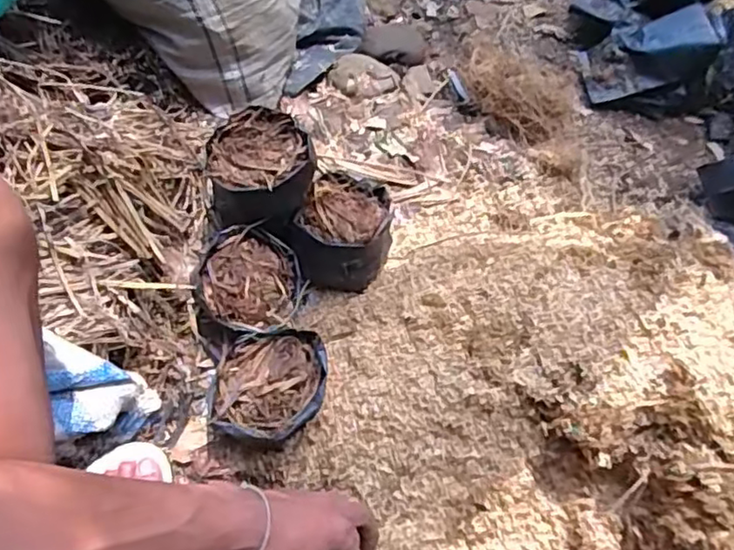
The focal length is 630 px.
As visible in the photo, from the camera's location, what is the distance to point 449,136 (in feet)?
2.987

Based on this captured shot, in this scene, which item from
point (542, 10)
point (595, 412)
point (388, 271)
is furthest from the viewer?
point (542, 10)

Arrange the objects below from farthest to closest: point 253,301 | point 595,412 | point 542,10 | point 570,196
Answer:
point 542,10 > point 570,196 > point 253,301 > point 595,412

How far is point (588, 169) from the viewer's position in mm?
920

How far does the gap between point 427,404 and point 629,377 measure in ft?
0.588

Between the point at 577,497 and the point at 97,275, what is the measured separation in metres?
0.509

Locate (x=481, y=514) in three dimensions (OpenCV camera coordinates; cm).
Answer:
(10.5, 22.7, 65.3)

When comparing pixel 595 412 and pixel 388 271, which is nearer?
pixel 595 412

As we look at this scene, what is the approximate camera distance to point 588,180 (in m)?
0.901

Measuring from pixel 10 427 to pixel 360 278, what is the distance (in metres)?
0.400

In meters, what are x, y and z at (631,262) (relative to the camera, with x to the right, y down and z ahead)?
(0.251, -0.016, 0.658)

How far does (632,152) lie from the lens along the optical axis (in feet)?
3.126

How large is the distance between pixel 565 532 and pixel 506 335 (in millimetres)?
185

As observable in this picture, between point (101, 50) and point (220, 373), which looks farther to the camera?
point (101, 50)

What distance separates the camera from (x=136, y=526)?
41.6 centimetres

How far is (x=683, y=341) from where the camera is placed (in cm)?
58.2

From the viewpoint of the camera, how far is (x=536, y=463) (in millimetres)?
641

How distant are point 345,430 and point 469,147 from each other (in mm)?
445

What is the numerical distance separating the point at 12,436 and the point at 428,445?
1.282 ft

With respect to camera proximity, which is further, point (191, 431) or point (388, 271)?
point (388, 271)

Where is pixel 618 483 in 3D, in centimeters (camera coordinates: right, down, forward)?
(21.4, 17.9, 60.9)

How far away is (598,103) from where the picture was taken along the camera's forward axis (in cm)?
97.5

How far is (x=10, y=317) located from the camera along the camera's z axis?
0.394m
